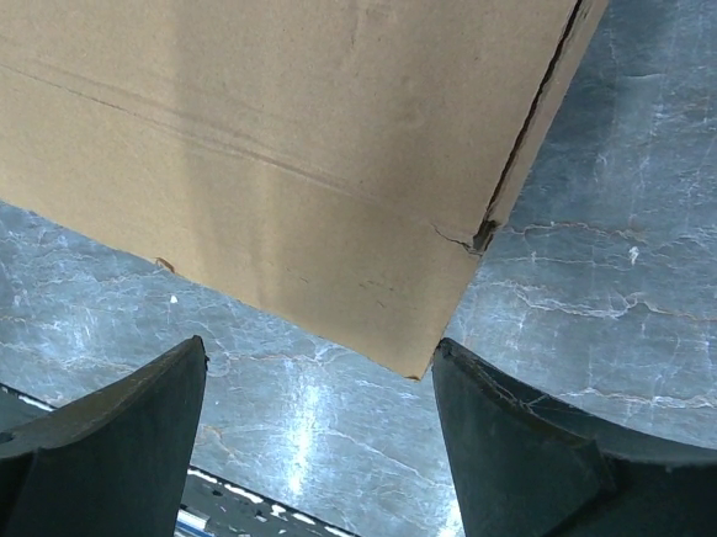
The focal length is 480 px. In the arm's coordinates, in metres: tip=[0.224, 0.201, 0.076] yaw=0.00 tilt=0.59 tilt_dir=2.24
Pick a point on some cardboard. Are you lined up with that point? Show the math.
Cardboard: pixel (320, 157)
Where the gripper would land: (376, 275)
Offset right in the picture ≈ -0.001 m
Offset up in the picture ≈ 0.059 m
Picture right, in the arm's axes = (cos(yaw), sin(yaw)) = (cos(0.00), sin(0.00)) = (1.000, 0.000)
Picture up, in the arm's axes = (-sin(yaw), cos(yaw)) = (0.000, 1.000)
Move = offset right * picture right + offset up * picture up = -0.001 * (1.000, 0.000) + 0.059 * (0.000, 1.000) = (-0.001, 0.059) m
Target = tip + move = (0.224, 0.201) + (-0.001, 0.059) = (0.223, 0.260) m
Distance to move = sqrt((-0.001)^2 + 0.059^2) = 0.059 m
Lined up (within 0.02 m)? 0.059 >= 0.02, so no
